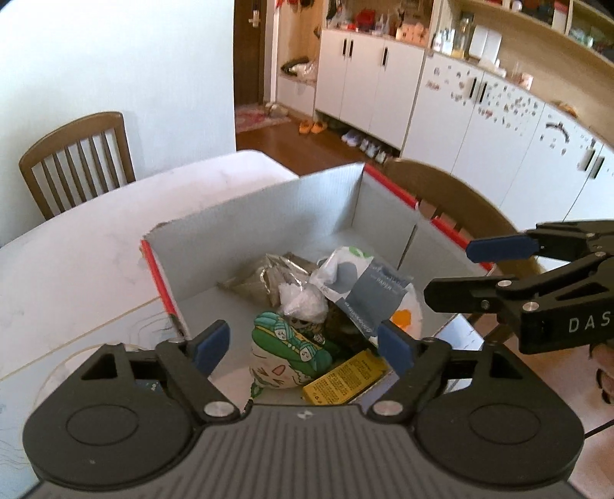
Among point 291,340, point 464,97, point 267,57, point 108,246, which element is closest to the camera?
point 291,340

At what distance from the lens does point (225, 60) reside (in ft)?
3.264

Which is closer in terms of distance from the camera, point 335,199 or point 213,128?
point 335,199

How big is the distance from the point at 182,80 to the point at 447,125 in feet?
5.032

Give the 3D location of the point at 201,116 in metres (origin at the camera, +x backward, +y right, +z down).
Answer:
(-1.117, -0.461, -0.622)

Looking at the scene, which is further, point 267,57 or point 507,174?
point 267,57

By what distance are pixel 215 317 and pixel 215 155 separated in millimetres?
1181

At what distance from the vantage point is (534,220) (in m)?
1.307

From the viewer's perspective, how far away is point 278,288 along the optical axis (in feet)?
0.905

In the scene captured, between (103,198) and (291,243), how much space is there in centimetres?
38.2

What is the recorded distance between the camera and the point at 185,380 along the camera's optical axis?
70 mm

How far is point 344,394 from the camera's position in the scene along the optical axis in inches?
9.01

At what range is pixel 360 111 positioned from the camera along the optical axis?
2038 millimetres

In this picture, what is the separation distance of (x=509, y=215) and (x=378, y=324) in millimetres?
1733

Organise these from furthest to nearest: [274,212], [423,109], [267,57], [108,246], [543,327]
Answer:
[267,57] → [423,109] → [108,246] → [274,212] → [543,327]

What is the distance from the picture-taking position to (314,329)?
0.273 metres

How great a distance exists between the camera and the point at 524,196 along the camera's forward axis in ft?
4.289

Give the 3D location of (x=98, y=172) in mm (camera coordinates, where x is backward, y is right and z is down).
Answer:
(-887, -816, -330)

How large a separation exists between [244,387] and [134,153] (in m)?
1.150

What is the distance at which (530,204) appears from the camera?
4.251 feet

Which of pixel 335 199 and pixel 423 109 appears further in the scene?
pixel 423 109

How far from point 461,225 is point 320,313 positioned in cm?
42.2

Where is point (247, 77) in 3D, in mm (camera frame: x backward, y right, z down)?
(-2542, -598, -1864)
